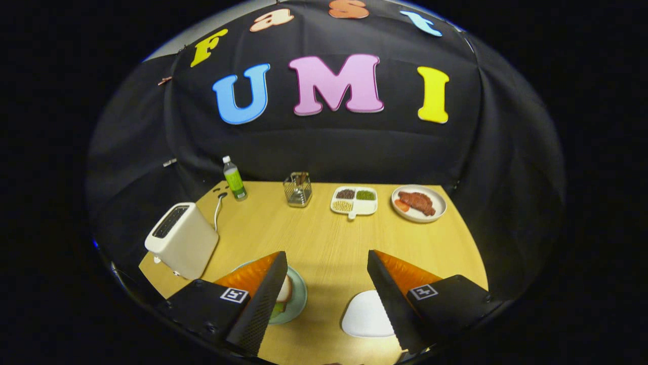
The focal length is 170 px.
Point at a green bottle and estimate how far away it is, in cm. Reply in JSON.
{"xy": [230, 170], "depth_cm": 57.9}
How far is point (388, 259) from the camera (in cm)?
11.9
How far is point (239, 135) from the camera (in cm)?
69.0
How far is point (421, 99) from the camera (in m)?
0.496
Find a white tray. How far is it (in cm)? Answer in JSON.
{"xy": [365, 207], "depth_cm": 53.5}
